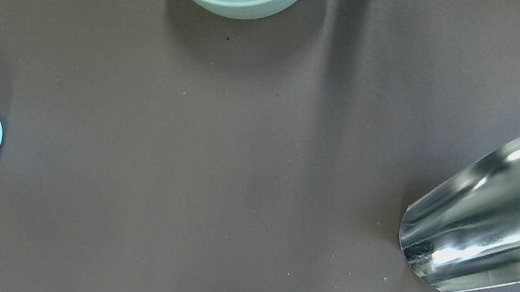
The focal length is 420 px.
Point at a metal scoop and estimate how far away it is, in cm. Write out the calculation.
Position in the image: (501, 224)
Opposite edges: (485, 157), (508, 284)
Span in the image = √((508 - 485)² + (284 - 157)²) = 129 px
Actual span ≈ 9.1 cm
Distance = focal length × actual span / span in the image = 420 × 9.1 / 129 = 29.6 cm
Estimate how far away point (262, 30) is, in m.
0.349
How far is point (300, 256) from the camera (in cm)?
33.1
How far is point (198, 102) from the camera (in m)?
0.349
